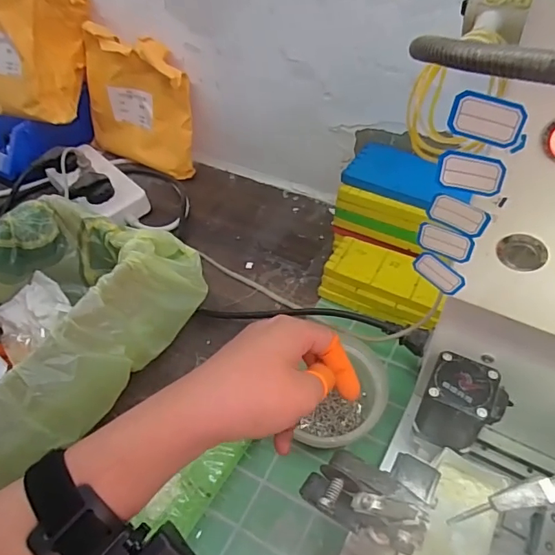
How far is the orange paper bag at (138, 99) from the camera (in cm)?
64.7
